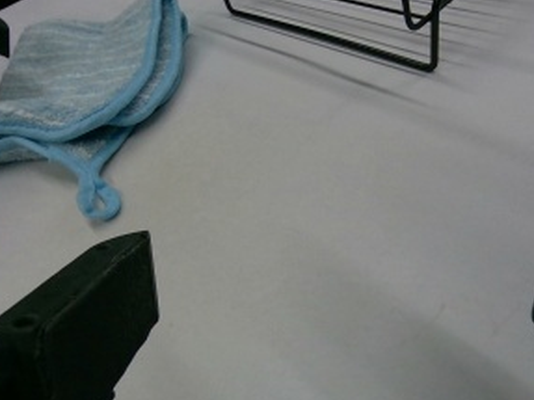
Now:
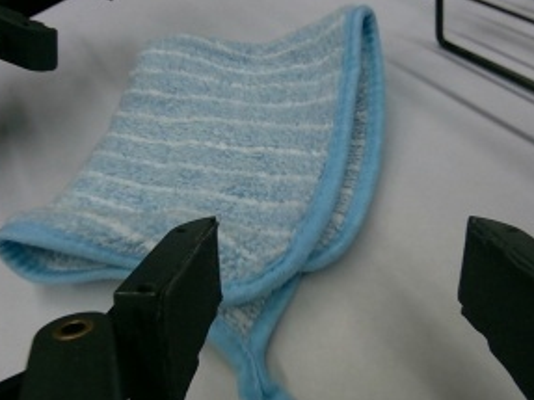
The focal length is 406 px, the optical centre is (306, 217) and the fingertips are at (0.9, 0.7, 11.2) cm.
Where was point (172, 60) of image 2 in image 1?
[45, 35]
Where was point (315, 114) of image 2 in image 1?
[135, 46]
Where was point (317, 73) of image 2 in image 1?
[139, 27]
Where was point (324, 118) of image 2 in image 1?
[139, 47]
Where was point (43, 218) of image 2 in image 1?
out of view
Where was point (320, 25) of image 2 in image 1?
[141, 0]
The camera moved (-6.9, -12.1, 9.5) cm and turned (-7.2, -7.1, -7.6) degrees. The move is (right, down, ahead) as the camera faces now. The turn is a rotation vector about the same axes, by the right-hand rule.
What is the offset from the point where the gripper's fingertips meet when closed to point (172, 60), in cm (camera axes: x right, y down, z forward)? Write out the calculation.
Match in image 1: (45, 35)
Lens distortion: small
With the camera's turn undone = (45, 35) rotated by (7.2, 7.1, 7.6) degrees = (125, -46)
Shift in y = -46 - 60 = -106 px
Pixels from centre = -46 - 217 = -263 px
Depth = (focal length · move down - pixels from centre · move ahead) / shift = (406 · (-12.1) - (-263) · 9.5) / (-106) = (-4912.6 - (-2498.5)) / (-106) = -2414.1 / (-106) = 22.8 cm
Right of the camera = (x - centre x) · depth / focal length = (172 - 306) · 22.8 / 406 = -7.5 cm
Down from the camera = (y - centre y) · depth / focal length = (60 - 217) · 22.8 / 406 = -8.8 cm
Offset = (right, down, depth) - fingertips = (-7.5, -8.8, 22.8) - (0.9, 0.7, 11.2) = (-8.4, -9.5, 11.6) cm
Would closing now pinch that exact spot? no
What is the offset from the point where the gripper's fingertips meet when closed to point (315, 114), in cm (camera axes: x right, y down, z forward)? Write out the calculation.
Match in image 1: (135, 46)
Lens distortion: small
With the camera's turn undone = (135, 46) rotated by (7.2, 7.1, 7.6) degrees = (210, -28)
Shift in y = -28 - 114 = -142 px
Pixels from centre = -28 - 217 = -245 px
Depth = (focal length · move down - pixels from centre · move ahead) / shift = (406 · (-12.1) - (-245) · 9.5) / (-142) = (-4912.6 - (-2327.5)) / (-142) = -2585.1 / (-142) = 18.2 cm
Right of the camera = (x - centre x) · depth / focal length = (315 - 306) · 18.2 / 406 = 0.4 cm
Down from the camera = (y - centre y) · depth / focal length = (114 - 217) · 18.2 / 406 = -4.6 cm
Offset = (right, down, depth) - fingertips = (0.4, -4.6, 18.2) - (0.9, 0.7, 11.2) = (-0.5, -5.3, 7.0) cm
Would closing now pinch that exact spot? no
